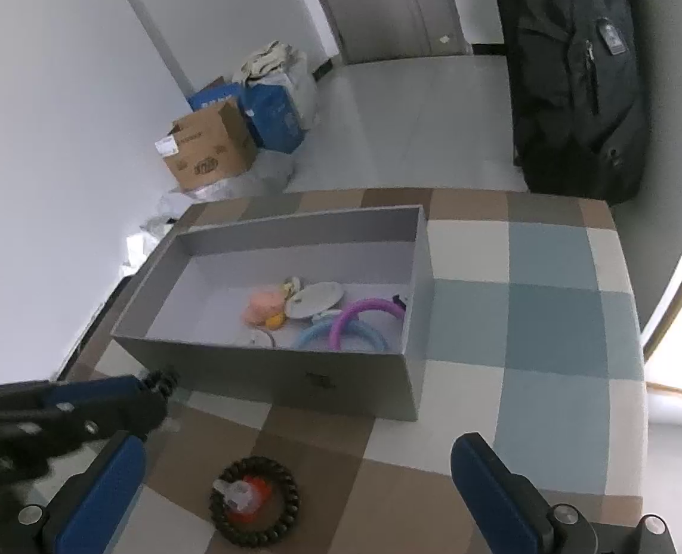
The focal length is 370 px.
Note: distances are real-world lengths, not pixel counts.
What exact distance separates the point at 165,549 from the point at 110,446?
13.1 cm

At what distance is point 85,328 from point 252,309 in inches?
39.13

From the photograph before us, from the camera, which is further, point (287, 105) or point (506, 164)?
point (287, 105)

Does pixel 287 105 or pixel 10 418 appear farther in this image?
pixel 287 105

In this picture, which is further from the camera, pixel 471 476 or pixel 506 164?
pixel 506 164

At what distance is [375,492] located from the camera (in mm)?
154

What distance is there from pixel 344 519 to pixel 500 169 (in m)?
1.099

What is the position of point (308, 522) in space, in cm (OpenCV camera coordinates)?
(-1.3, 11.8, 14.9)

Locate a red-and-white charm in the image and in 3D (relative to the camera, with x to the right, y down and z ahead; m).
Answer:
[255, 501], at (-0.041, 0.112, 0.156)

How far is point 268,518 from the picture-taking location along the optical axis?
154 millimetres

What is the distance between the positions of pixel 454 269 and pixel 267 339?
13.4 cm

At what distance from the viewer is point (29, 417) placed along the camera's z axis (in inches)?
3.71

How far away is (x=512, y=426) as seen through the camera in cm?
15.8

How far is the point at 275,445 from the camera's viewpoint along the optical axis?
185 mm

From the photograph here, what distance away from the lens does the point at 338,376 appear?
157mm

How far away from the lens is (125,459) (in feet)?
0.256

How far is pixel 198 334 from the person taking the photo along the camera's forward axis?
0.854ft

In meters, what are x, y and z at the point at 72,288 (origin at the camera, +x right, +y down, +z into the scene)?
(-0.793, 0.007, 0.887)
